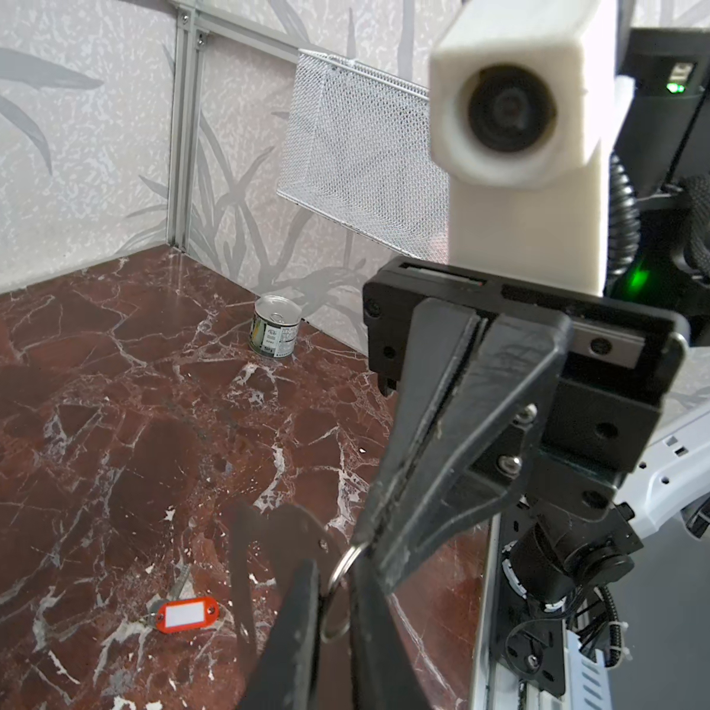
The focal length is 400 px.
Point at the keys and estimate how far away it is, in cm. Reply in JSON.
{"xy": [185, 615], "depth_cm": 32.9}
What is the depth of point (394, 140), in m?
0.607
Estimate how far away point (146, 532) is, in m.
0.371
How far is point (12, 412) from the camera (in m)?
0.422
